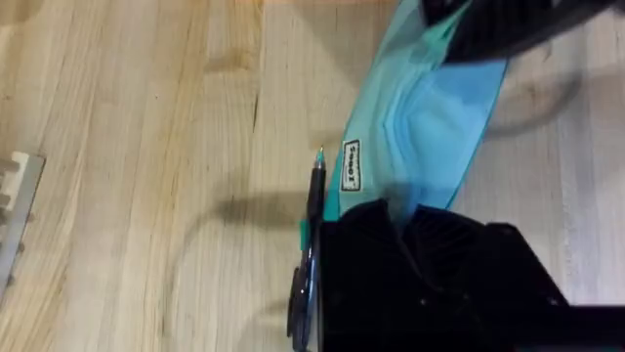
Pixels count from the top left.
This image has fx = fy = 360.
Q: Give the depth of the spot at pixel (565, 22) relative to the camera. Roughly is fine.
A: 11 cm
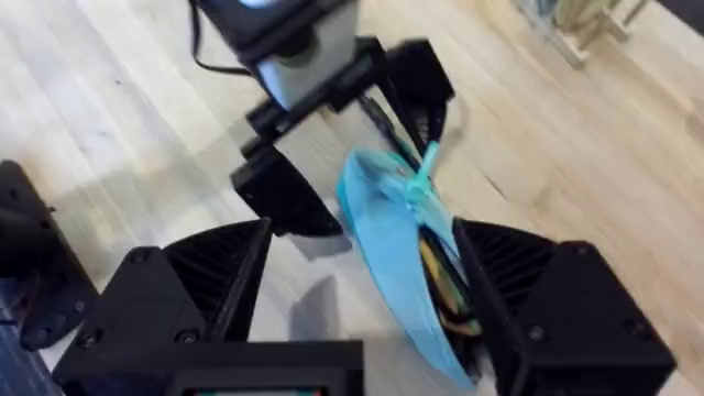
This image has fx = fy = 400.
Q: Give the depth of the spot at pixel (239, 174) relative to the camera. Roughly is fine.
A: 28 cm
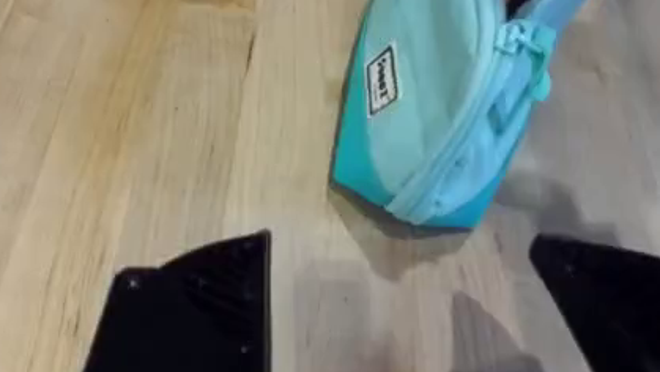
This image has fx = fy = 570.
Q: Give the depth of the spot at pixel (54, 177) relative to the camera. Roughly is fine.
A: 27 cm
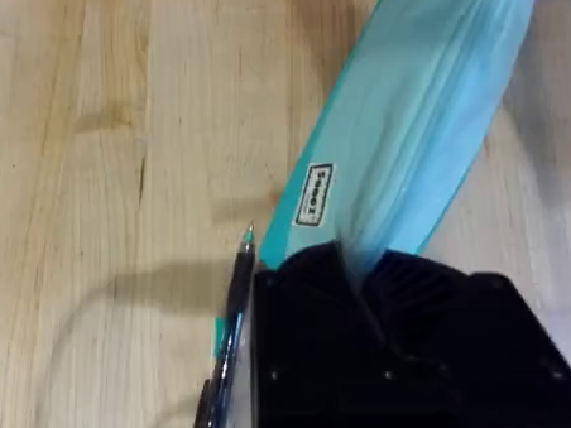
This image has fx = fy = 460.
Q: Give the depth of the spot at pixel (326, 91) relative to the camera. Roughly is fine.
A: 30 cm
